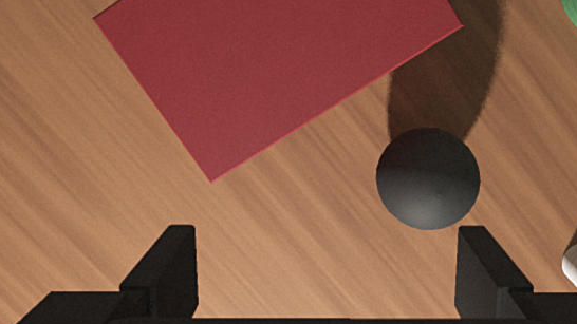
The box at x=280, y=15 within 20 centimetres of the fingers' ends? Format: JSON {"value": true}
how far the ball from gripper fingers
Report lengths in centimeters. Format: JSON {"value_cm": 7.0}
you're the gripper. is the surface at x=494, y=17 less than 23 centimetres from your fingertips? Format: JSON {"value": true}
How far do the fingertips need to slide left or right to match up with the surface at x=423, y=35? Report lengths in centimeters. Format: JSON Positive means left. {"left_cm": -3.1}
